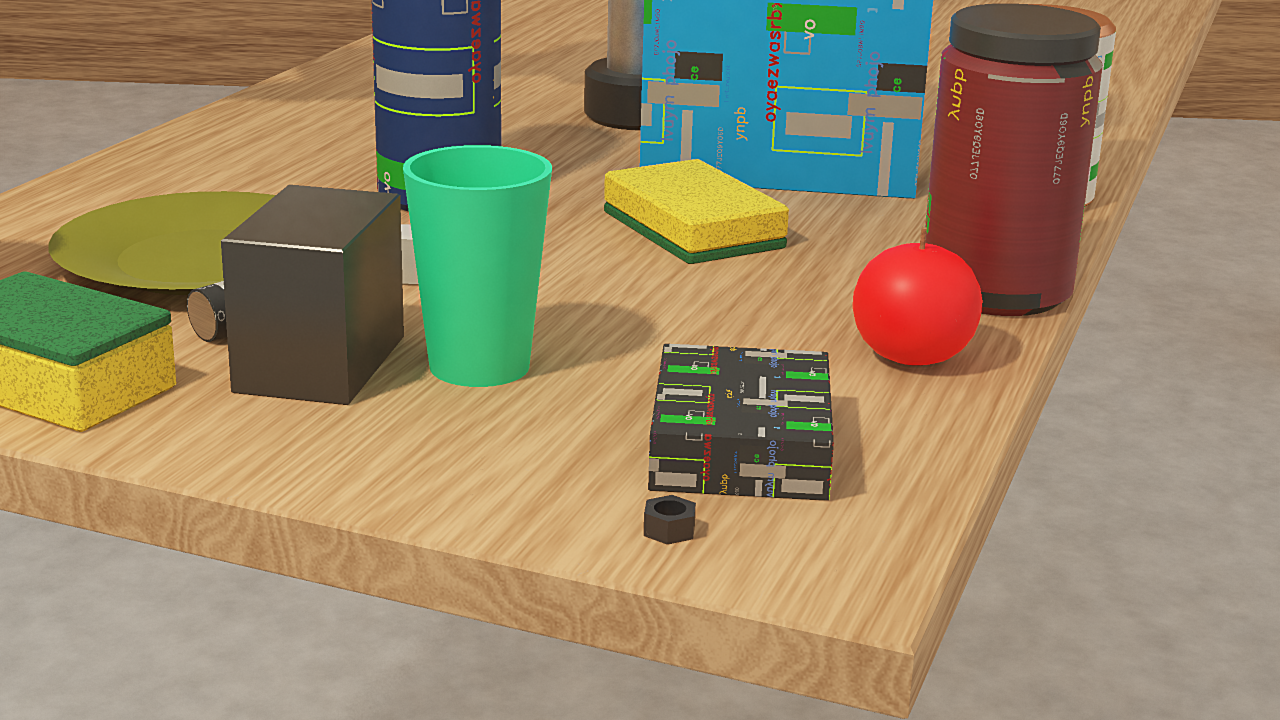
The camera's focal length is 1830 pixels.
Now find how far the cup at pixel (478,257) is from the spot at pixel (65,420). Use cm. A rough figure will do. 19 centimetres
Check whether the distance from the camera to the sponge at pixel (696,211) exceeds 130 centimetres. nope
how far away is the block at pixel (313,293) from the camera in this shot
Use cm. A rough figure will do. 79 centimetres
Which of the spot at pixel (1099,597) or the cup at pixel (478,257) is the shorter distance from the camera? the cup at pixel (478,257)
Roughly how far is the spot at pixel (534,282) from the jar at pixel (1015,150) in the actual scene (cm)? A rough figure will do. 25 centimetres
